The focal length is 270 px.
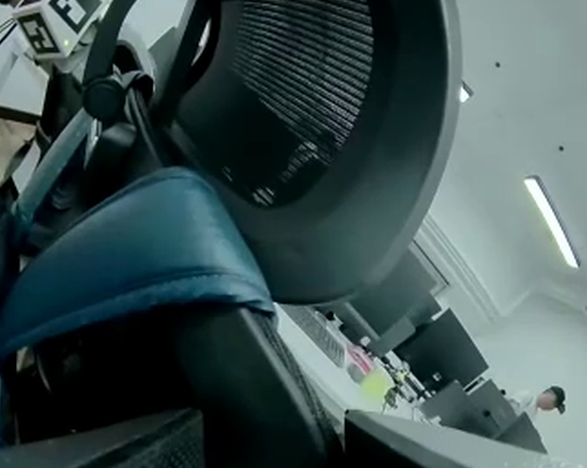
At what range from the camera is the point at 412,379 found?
1332mm

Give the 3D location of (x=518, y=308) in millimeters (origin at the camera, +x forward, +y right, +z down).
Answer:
(3239, 3213, 934)

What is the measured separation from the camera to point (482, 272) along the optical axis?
3.41 meters

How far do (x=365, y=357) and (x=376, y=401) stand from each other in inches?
9.12

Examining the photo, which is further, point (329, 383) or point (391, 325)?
point (391, 325)

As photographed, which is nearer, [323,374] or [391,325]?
[323,374]

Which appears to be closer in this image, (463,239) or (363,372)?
(363,372)

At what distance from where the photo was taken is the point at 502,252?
3.36 metres

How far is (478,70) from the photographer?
7.937ft

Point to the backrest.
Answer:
[310, 57]

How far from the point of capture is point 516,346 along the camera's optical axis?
9.209 feet

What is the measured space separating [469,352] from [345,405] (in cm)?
112.1

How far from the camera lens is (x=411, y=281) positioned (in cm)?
93.9

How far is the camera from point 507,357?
280.2 cm

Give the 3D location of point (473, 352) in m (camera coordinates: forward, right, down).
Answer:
(1.330, 1.036, 0.635)

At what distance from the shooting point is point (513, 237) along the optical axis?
3.29 meters

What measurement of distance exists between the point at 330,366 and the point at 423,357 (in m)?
0.85

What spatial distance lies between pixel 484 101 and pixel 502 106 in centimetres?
22.3
